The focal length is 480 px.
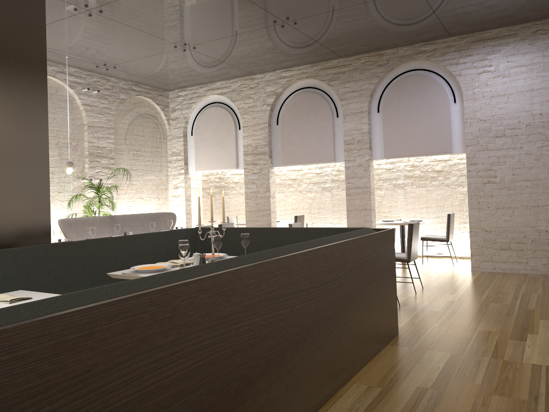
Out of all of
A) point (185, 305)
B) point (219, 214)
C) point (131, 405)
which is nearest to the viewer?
point (131, 405)

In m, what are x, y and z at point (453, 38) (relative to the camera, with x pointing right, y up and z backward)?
(2.97, 2.44, -7.88)

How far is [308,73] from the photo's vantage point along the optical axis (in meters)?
9.23

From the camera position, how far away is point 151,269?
3632 millimetres

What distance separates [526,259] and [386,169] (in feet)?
11.1

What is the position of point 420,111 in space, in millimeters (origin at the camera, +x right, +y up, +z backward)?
(2522, 1285, -8230)

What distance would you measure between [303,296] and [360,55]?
679 cm

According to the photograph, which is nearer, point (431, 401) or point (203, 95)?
point (431, 401)

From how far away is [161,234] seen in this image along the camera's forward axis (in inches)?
192

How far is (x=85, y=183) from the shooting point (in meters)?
8.83

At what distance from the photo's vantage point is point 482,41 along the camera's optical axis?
7.65 m

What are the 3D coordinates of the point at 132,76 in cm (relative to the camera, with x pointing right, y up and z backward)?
(-287, 222, -962)

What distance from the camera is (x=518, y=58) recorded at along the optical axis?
739 cm

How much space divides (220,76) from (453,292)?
20.6 feet

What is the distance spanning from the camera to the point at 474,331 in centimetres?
440

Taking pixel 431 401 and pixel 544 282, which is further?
pixel 544 282

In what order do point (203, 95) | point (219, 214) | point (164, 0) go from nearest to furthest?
point (164, 0), point (203, 95), point (219, 214)

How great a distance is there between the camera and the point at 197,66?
29.8 feet

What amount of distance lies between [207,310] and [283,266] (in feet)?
2.22

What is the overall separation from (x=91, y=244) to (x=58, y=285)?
450 millimetres

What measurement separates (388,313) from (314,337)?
1494 mm

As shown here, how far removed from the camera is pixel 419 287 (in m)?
6.52

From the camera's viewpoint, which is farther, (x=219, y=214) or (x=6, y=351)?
(x=219, y=214)
